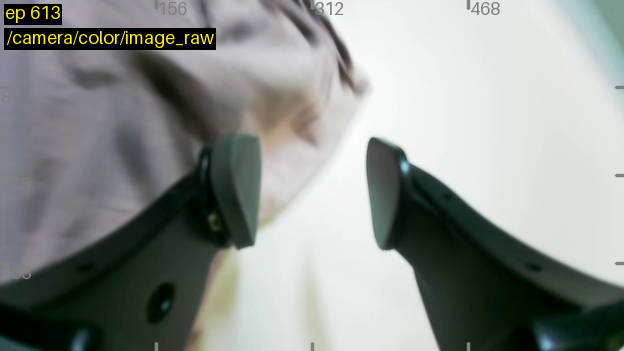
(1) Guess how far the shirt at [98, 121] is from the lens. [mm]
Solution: 175
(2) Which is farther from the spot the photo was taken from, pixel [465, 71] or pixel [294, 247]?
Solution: pixel [465, 71]
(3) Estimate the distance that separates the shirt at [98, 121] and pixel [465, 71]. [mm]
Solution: 304
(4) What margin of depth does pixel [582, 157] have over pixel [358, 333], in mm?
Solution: 90
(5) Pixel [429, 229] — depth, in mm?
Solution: 74
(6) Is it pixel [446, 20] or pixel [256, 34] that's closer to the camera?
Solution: pixel [256, 34]
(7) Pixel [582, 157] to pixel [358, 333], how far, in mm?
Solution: 296
